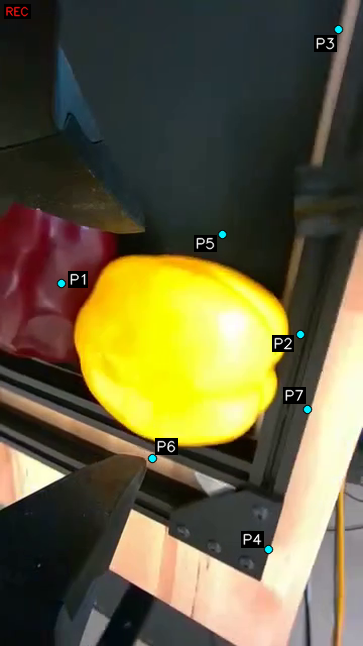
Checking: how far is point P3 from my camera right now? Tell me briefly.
It's roughly 13.4 cm from the lens.
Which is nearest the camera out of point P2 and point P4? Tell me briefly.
Point P2 is the nearer one.
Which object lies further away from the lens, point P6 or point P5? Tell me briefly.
Point P6 is further.
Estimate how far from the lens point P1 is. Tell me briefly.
I'd estimate 16.3 cm.
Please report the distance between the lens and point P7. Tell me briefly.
Around 17.1 cm.
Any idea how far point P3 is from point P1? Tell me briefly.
Around 16.3 cm, point to point.
